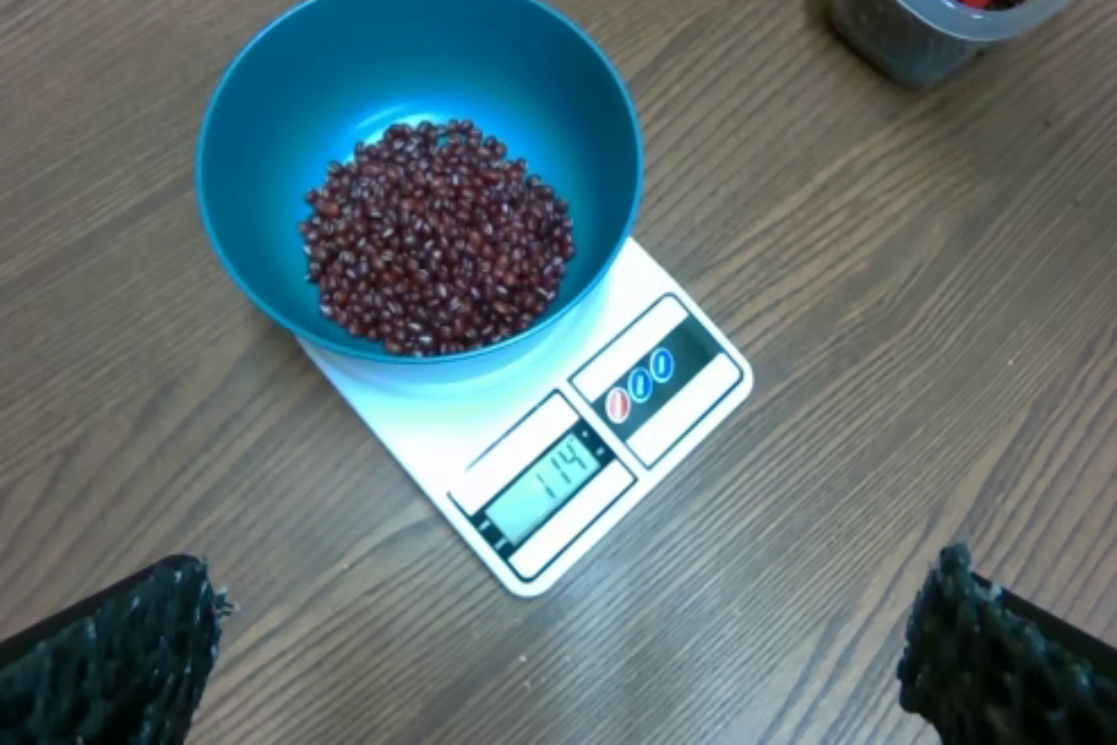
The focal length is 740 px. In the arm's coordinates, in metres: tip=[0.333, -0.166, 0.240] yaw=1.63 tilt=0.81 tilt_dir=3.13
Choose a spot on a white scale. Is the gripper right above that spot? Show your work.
White scale: pixel (535, 431)
Where the gripper would land: (533, 604)
Gap right in the image ≈ -0.001 m
Gap up in the image ≈ 0.073 m
Image right, in the arm's axes = (cos(yaw), sin(yaw)) = (cos(1.63), sin(1.63)) = (-0.059, 0.998)
Image up, in the arm's axes = (-sin(yaw), cos(yaw)) = (-0.998, -0.059)
Move = gap right * image right + gap up * image up = -0.001 * (-0.059, 0.998) + 0.073 * (-0.998, -0.059) = (-0.073, -0.005) m
New position = tip + move = (0.333, -0.166) + (-0.073, -0.005) = (0.260, -0.171) m
Distance to move = sqrt((-0.073)^2 + (-0.005)^2) = 0.073 m
Lined up (within 0.02 m)? 0.073 >= 0.02, so no
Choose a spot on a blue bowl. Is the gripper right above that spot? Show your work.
Blue bowl: pixel (415, 46)
Where the gripper would land: (533, 604)
Gap right in the image ≈ -0.060 m
Gap up in the image ≈ 0.233 m
Image right, in the arm's axes = (cos(yaw), sin(yaw)) = (cos(1.63), sin(1.63)) = (-0.059, 0.998)
Image up, in the arm's axes = (-sin(yaw), cos(yaw)) = (-0.998, -0.059)
Move = gap right * image right + gap up * image up = -0.060 * (-0.059, 0.998) + 0.233 * (-0.998, -0.059) = (-0.229, -0.074) m
New position = tip + move = (0.333, -0.166) + (-0.229, -0.074) = (0.104, -0.240) m
Distance to move = sqrt((-0.229)^2 + (-0.074)^2) = 0.241 m
Lined up (within 0.02 m)? 0.241 >= 0.02, so no
